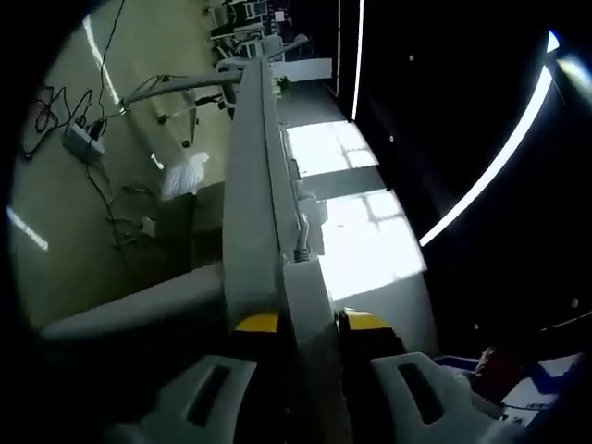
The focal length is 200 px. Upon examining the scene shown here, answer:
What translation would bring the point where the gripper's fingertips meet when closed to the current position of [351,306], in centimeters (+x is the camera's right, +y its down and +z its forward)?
(63.1, 121.4, 255.7)

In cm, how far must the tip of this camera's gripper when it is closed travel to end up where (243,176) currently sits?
17.2

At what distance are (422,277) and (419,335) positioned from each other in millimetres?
998

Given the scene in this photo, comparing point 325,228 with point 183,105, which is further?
point 325,228

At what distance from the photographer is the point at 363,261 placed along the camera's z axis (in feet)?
9.765

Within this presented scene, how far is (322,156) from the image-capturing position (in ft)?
13.033

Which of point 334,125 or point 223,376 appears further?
point 334,125

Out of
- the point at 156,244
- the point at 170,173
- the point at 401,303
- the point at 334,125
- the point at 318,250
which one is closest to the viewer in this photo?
the point at 156,244

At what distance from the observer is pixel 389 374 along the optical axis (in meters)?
0.046

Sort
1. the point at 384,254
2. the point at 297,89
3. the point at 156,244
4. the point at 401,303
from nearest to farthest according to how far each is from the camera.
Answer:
1. the point at 156,244
2. the point at 401,303
3. the point at 384,254
4. the point at 297,89

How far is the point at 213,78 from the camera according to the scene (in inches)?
19.45

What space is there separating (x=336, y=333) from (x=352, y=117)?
5.026 metres

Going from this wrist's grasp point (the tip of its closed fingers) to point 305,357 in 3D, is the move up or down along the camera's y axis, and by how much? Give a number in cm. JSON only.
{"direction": "down", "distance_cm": 1.9}

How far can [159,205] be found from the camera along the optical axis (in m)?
0.820

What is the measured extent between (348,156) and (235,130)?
4.001 metres

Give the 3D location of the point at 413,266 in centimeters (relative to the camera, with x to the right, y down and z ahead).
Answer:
(174.0, 74.8, 287.5)

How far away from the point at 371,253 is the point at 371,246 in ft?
0.415

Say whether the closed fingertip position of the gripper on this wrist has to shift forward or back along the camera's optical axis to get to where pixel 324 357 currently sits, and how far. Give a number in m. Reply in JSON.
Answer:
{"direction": "back", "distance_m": 0.042}

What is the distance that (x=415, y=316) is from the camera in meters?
2.517

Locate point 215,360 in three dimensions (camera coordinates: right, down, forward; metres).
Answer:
(-0.035, 0.052, 0.054)

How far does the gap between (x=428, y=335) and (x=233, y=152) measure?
3539 mm

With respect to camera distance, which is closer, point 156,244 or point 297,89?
point 156,244

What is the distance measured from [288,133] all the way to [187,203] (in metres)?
3.659

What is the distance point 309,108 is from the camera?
15.619 ft

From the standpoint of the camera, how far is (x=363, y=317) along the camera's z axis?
3.71 inches

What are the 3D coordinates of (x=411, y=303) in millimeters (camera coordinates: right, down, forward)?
(1636, 1309, 2618)

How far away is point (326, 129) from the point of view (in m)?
4.355
